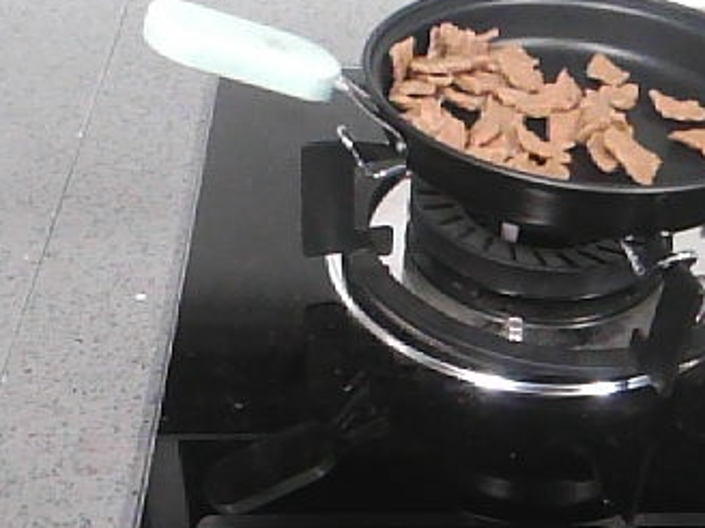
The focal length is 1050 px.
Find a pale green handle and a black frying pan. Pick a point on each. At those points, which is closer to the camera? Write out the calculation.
Pale green handle: pixel (194, 35), depth ≈ 32.7 cm
Black frying pan: pixel (675, 50), depth ≈ 43.9 cm
Compare the depths: 32.7 < 43.9
Closer: pale green handle
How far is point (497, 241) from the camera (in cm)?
40.1
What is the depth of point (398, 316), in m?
0.400
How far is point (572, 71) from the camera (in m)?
0.442
